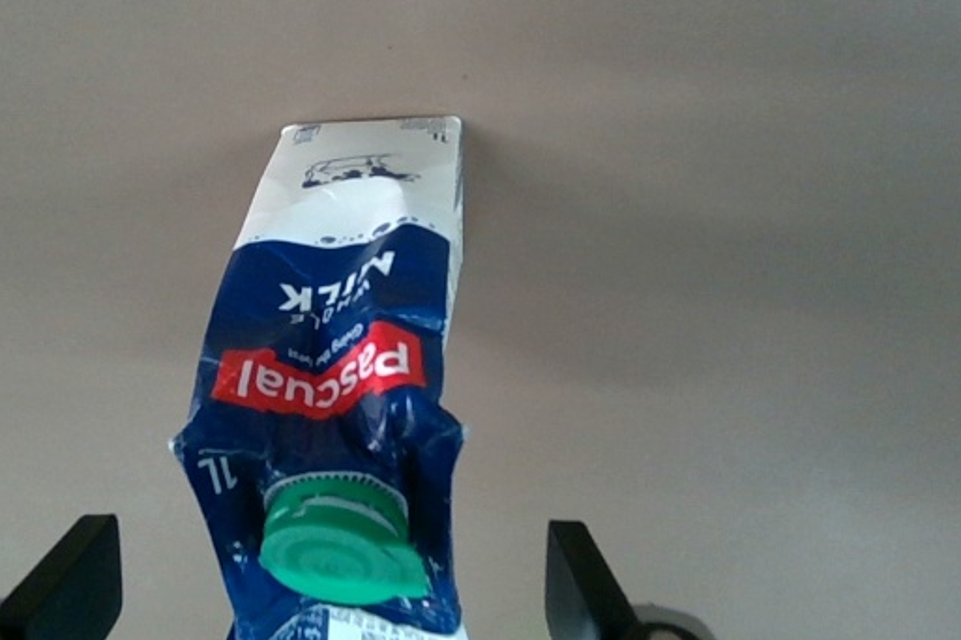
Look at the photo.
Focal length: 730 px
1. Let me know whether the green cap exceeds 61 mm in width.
No.
